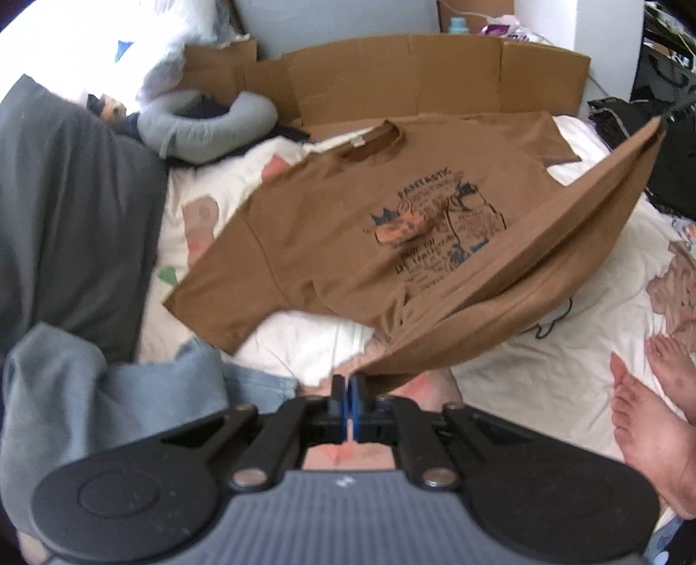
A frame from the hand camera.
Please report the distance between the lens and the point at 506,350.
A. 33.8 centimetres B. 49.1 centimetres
A.

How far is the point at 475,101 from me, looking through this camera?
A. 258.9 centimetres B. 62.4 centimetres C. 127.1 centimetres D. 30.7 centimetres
B.

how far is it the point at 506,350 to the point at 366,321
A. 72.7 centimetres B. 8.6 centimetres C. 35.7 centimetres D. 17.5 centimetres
D.

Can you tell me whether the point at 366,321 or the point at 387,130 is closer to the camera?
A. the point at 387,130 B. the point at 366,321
B.

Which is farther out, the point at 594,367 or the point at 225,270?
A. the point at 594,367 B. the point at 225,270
B.

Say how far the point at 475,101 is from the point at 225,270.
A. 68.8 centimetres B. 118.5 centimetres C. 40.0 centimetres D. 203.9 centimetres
A.

